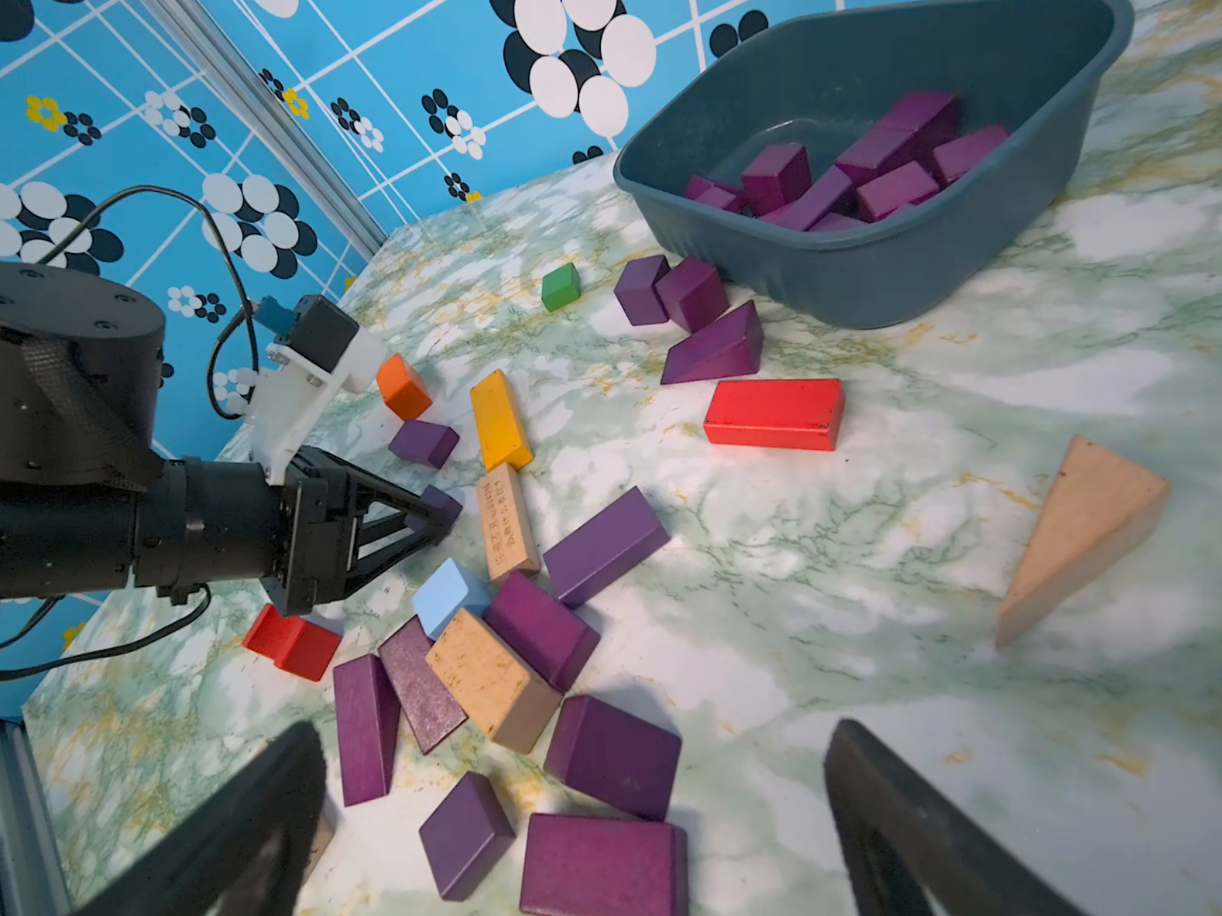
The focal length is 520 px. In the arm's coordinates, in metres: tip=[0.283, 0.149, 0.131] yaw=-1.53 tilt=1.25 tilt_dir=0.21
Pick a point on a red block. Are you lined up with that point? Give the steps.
Red block: pixel (776, 414)
Where the gripper would land if it went straight down: (730, 852)
Gap right in the image ≈ 0.059 m
Gap up in the image ≈ 0.153 m
Image right, in the arm's axes = (cos(yaw), sin(yaw)) = (cos(-1.53), sin(-1.53)) = (0.041, -0.999)
Image up, in the arm's axes = (-sin(yaw), cos(yaw)) = (0.999, 0.041)
Move = gap right × image right + gap up × image up = 0.059 × (0.041, -0.999) + 0.153 × (0.999, 0.041) = (0.155, -0.053) m
Target = tip + move = (0.283, 0.149) + (0.155, -0.053) = (0.438, 0.096) m
Distance to move = √(0.155² + (-0.053)²) = 0.164 m
Lined up (within 0.02 m)? 0.164 ≥ 0.02, so no
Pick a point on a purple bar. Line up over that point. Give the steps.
Purple bar: pixel (369, 708)
Where the gripper would land if it went straight down: (730, 852)
Gap right in the image ≈ -0.165 m
Gap up in the image ≈ 0.062 m
Image right, in the arm's axes = (cos(yaw), sin(yaw)) = (cos(-1.53), sin(-1.53)) = (0.041, -0.999)
Image up, in the arm's axes = (-sin(yaw), cos(yaw)) = (0.999, 0.041)
Move = gap right × image right + gap up × image up = -0.165 × (0.041, -0.999) + 0.062 × (0.999, 0.041) = (0.055, 0.167) m
Target = tip + move = (0.283, 0.149) + (0.055, 0.167) = (0.338, 0.316) m
Distance to move = √(0.055² + 0.167²) = 0.176 m
Already lined up (within 0.02 m)? 0.176 ≥ 0.02, so no
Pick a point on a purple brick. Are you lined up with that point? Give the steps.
Purple brick: pixel (621, 536)
Where the gripper would land if it went straight down: (730, 852)
Gap right in the image ≈ -0.022 m
Gap up in the image ≈ 0.116 m
Image right, in the arm's axes = (cos(yaw), sin(yaw)) = (cos(-1.53), sin(-1.53)) = (0.041, -0.999)
Image up, in the arm's axes = (-sin(yaw), cos(yaw)) = (0.999, 0.041)
Move = gap right × image right + gap up × image up = -0.022 × (0.041, -0.999) + 0.116 × (0.999, 0.041) = (0.115, 0.027) m
Target = tip + move = (0.283, 0.149) + (0.115, 0.027) = (0.398, 0.176) m
Distance to move = √(0.115² + 0.027²) = 0.118 m
Lined up (within 0.02 m)? 0.118 ≥ 0.02, so no
